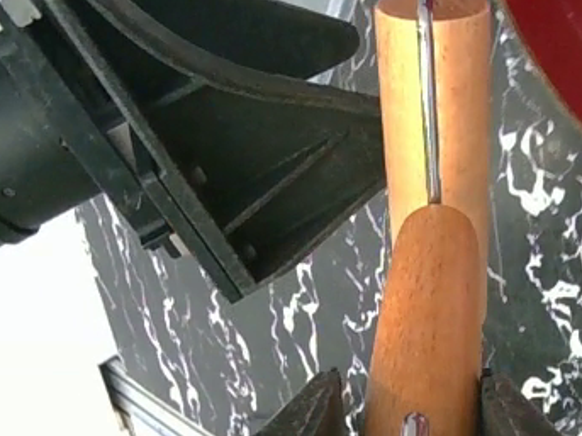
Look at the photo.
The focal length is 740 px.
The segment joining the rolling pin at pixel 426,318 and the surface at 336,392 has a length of 1.0 inches.
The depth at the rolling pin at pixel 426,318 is 5.7 inches.
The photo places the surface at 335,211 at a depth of 9.2 inches.
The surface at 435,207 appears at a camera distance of 7.3 inches.
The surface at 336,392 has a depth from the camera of 5.2 inches.
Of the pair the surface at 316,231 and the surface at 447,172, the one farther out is the surface at 316,231.
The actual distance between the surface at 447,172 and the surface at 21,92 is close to 4.9 inches.
